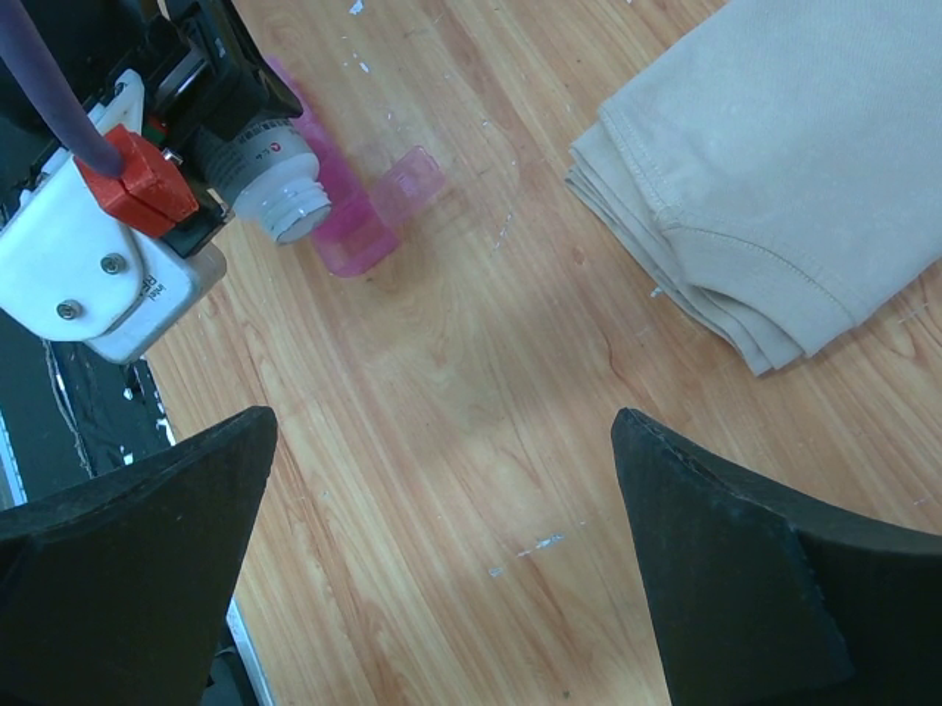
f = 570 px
Looking down the gripper's axis, the fingertips are behind the beige cloth at (763, 168) by 13.9 cm.
Measured along the approach axis, the fingertips are short of the white bottle at (262, 172) by 15.1 cm.
The side offset from the fingertips to the beige cloth at (763, 168) works out to 13.6 cm right.
The sideways correction needed to align the end effector with the white bottle at (262, 172) is 8.8 cm left.
